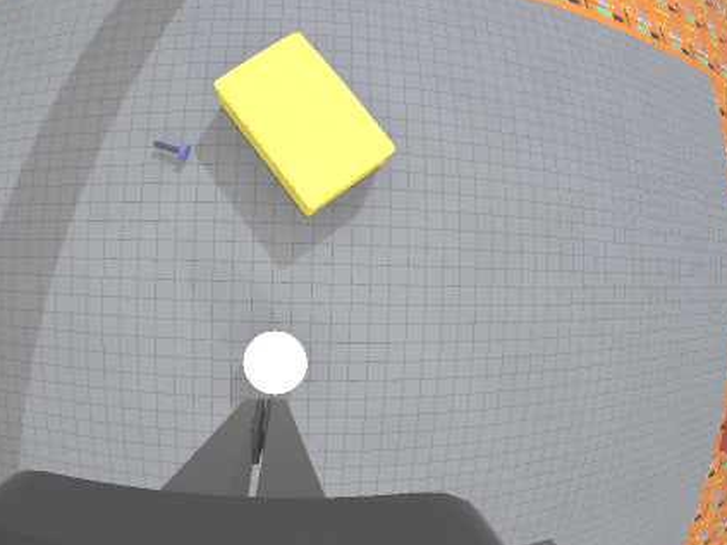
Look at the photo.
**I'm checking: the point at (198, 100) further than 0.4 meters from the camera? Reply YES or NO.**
NO

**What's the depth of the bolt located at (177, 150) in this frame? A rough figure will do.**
approximately 0.26 meters

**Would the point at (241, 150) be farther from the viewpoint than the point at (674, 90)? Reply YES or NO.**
NO

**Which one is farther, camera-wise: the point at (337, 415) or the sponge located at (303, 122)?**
the point at (337, 415)

